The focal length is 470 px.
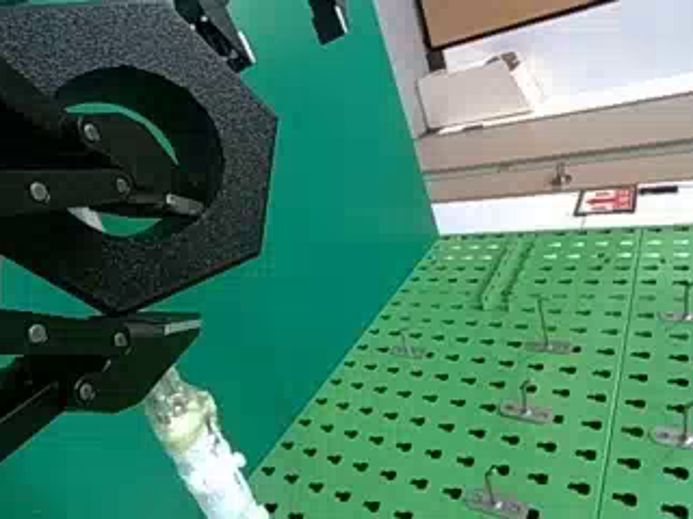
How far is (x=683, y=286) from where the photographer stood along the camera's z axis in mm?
771

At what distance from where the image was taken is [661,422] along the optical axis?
568 mm

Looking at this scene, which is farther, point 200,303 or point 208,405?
point 200,303

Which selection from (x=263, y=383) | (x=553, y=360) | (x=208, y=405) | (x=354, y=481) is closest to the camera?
(x=208, y=405)

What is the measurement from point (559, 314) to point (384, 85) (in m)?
0.648

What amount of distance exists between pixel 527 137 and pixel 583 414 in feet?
5.364

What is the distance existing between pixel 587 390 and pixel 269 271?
53.6 centimetres

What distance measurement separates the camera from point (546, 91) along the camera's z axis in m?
2.590

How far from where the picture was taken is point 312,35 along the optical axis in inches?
35.96

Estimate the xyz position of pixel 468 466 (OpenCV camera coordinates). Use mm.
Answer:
(172, 291, 638)

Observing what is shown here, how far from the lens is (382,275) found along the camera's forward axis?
105.6 cm

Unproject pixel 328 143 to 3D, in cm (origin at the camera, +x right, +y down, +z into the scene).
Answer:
(-3.4, -22.9, 93.4)

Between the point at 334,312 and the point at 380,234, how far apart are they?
0.232 m

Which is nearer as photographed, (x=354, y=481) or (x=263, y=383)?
(x=354, y=481)

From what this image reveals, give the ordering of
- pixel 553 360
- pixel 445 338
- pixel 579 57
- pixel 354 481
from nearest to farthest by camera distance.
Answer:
pixel 354 481, pixel 553 360, pixel 445 338, pixel 579 57

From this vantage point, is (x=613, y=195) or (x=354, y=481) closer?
(x=354, y=481)

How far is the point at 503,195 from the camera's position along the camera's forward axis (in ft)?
5.724

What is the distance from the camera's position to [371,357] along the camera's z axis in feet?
2.977

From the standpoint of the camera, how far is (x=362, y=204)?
101.2 cm

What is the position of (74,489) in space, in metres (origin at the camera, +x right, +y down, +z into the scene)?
(-0.312, 0.267, 0.564)

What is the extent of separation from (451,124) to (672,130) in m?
1.371

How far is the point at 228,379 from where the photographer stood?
2.408 ft

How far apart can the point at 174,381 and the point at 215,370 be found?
0.415 m
